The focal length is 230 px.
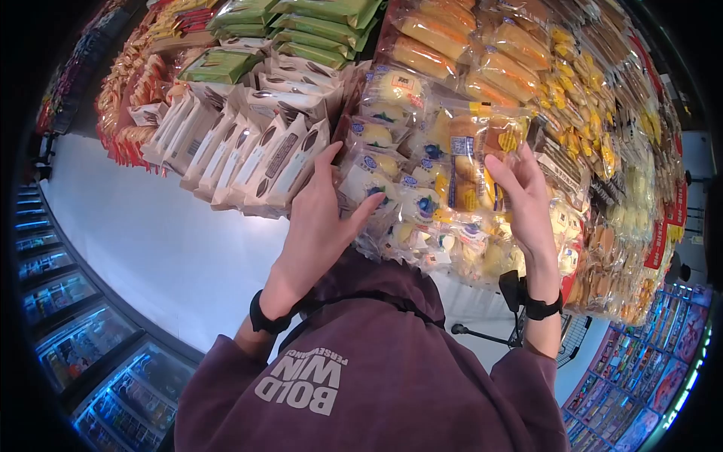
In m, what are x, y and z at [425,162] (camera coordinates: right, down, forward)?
(0.077, -0.098, 0.310)

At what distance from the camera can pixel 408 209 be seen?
309mm

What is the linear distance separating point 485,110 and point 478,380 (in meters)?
0.291

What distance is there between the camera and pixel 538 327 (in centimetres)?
24.3

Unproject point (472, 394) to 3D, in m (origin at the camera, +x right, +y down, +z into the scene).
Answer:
(0.103, 0.163, 0.177)

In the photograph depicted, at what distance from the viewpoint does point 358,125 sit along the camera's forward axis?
0.289 meters

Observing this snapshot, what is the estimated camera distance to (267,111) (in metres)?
0.266

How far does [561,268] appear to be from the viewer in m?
0.373

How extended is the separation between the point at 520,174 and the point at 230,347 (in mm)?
405

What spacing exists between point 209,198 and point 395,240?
0.881 ft

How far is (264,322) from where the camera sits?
0.252m

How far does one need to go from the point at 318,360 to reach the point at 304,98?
0.960 ft

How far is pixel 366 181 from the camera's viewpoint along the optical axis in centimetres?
26.0

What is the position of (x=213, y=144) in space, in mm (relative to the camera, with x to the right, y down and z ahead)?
(-208, -117, 239)

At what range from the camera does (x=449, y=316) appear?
4.475 feet

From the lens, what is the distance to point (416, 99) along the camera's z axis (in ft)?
0.852

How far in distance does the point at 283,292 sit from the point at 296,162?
5.82 inches

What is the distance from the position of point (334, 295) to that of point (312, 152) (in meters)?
0.241
